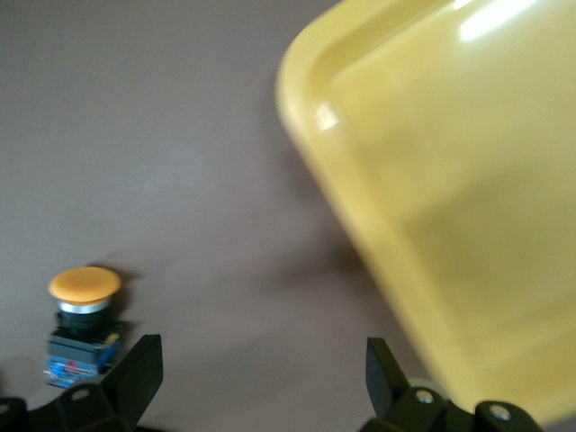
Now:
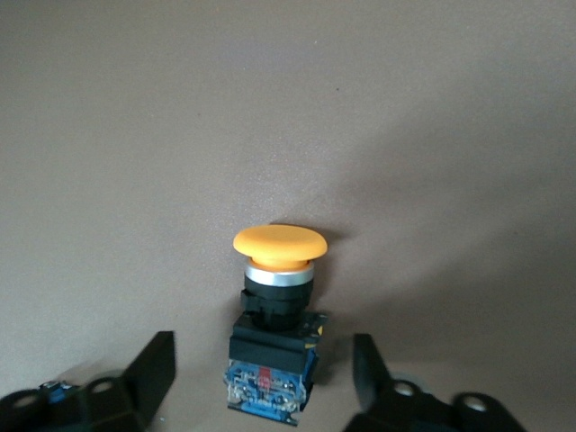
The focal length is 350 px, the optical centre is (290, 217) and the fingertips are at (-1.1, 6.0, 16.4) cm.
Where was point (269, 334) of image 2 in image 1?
[74, 340]
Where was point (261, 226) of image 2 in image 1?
[78, 268]
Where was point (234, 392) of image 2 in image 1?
[50, 375]
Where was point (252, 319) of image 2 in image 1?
[63, 330]
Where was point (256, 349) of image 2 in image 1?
[65, 349]
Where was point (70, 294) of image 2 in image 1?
out of view
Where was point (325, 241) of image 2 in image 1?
[120, 282]
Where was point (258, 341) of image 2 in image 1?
[67, 345]
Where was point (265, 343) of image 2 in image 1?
[70, 346]
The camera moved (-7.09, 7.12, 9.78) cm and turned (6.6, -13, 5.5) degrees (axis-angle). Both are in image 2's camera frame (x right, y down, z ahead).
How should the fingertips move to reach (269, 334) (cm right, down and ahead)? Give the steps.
Match in image 1: (74, 340)
Lens distortion: small
Corrected for the turn = (74, 340) rotated by (-6.6, 13, -5.5) degrees = (178, 388)
Disparity in x = 178 − 269 = -91 px
Pixels from centre = 178 − 290 = -112 px
Depth = (focal length × move right − pixels from centre × move ahead) ÷ disparity = (350 × (-7.09) − (-112) × 9.78) ÷ (-91) = (-2481.5 − (-1095.36)) ÷ (-91) = -1386.14 ÷ (-91) = 15.2 cm
Right of the camera = (x − centre x) × depth ÷ focal length = (269 − 290) × 15.2 ÷ 350 = -0.9 cm
Down from the camera = (y − centre y) × depth ÷ focal length = (334 − 217) × 15.2 ÷ 350 = 5.1 cm
Offset = (right, down, depth) − fingertips = (-0.9, 5.1, 15.2) − (-1.1, 6.0, 16.4) = (0.2, -0.9, -1.2) cm
Would the fingertips close on that exact spot? maybe
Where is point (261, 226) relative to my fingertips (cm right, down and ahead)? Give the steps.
Match in image 1: (78, 268)
Lens distortion: small
Corrected for the turn = (78, 268) rotated by (-6.6, 13, -5.5) degrees = (178, 318)
Disparity in y = 318 − 226 = 92 px
Pixels from centre = 318 − 217 = 101 px
Depth = (focal length × move down − pixels from centre × move ahead) ÷ disparity = (350 × 7.12 − 101 × 9.78) ÷ 92 = (2492 − 987.78) ÷ 92 = 1504.22 ÷ 92 = 16.4 cm
Right of the camera = (x − centre x) × depth ÷ focal length = (261 − 290) × 16.4 ÷ 350 = -1.4 cm
Down from the camera = (y − centre y) × depth ÷ focal length = (226 − 217) × 16.4 ÷ 350 = 0.4 cm
Offset = (right, down, depth) − fingertips = (-1.4, 0.4, 16.4) − (-1.1, 6.0, 16.4) = (-0.3, -5.6, 0.0) cm
Would the fingertips close on that exact spot? no
